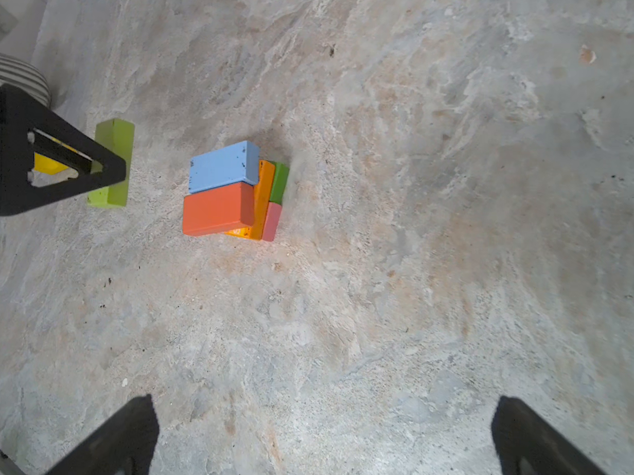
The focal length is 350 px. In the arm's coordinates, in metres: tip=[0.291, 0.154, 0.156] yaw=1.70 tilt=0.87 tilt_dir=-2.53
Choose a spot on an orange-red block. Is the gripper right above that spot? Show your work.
Orange-red block: pixel (217, 210)
Where the gripper would land: (428, 364)
Offset right in the image ~ -0.136 m
Offset up in the image ~ 0.101 m
Image right, in the arm's axes = (cos(yaw), sin(yaw)) = (cos(1.70), sin(1.70)) = (-0.129, 0.992)
Image up, in the arm's axes = (-sin(yaw), cos(yaw)) = (-0.992, -0.129)
Move = offset right * image right + offset up * image up = -0.136 * (-0.129, 0.992) + 0.101 * (-0.992, -0.129) = (-0.083, -0.148) m
New position = tip + move = (0.291, 0.154) + (-0.083, -0.148) = (0.208, 0.006) m
Length of the move = sqrt((-0.083)**2 + (-0.148)**2) = 0.170 m
Lined up (within 0.02 m)? 0.170 >= 0.02, so no
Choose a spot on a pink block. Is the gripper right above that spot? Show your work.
Pink block: pixel (273, 218)
Where the gripper would land: (428, 364)
Offset right in the image ~ -0.112 m
Offset up in the image ~ 0.100 m
Image right, in the arm's axes = (cos(yaw), sin(yaw)) = (cos(1.70), sin(1.70)) = (-0.129, 0.992)
Image up, in the arm's axes = (-sin(yaw), cos(yaw)) = (-0.992, -0.129)
Move = offset right * image right + offset up * image up = -0.112 * (-0.129, 0.992) + 0.100 * (-0.992, -0.129) = (-0.085, -0.124) m
New position = tip + move = (0.291, 0.154) + (-0.085, -0.124) = (0.206, 0.030) m
Length of the move = sqrt((-0.085)**2 + (-0.124)**2) = 0.150 m
Lined up (within 0.02 m)? 0.150 >= 0.02, so no
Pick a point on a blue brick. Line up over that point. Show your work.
Blue brick: pixel (224, 167)
Where the gripper would land: (428, 364)
Offset right in the image ~ -0.131 m
Offset up in the image ~ 0.132 m
Image right, in the arm's axes = (cos(yaw), sin(yaw)) = (cos(1.70), sin(1.70)) = (-0.129, 0.992)
Image up, in the arm's axes = (-sin(yaw), cos(yaw)) = (-0.992, -0.129)
Move = offset right * image right + offset up * image up = -0.131 * (-0.129, 0.992) + 0.132 * (-0.992, -0.129) = (-0.114, -0.147) m
New position = tip + move = (0.291, 0.154) + (-0.114, -0.147) = (0.177, 0.007) m
Length of the move = sqrt((-0.114)**2 + (-0.147)**2) = 0.186 m
Already lined up (within 0.02 m)? 0.186 >= 0.02, so no
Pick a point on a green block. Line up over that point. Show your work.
Green block: pixel (279, 182)
Where the gripper would land: (428, 364)
Offset right in the image ~ -0.105 m
Offset up in the image ~ 0.129 m
Image right, in the arm's axes = (cos(yaw), sin(yaw)) = (cos(1.70), sin(1.70)) = (-0.129, 0.992)
Image up, in the arm's axes = (-sin(yaw), cos(yaw)) = (-0.992, -0.129)
Move = offset right * image right + offset up * image up = -0.105 * (-0.129, 0.992) + 0.129 * (-0.992, -0.129) = (-0.114, -0.121) m
New position = tip + move = (0.291, 0.154) + (-0.114, -0.121) = (0.177, 0.033) m
Length of the move = sqrt((-0.114)**2 + (-0.121)**2) = 0.166 m
Already lined up (within 0.02 m)? 0.166 >= 0.02, so no
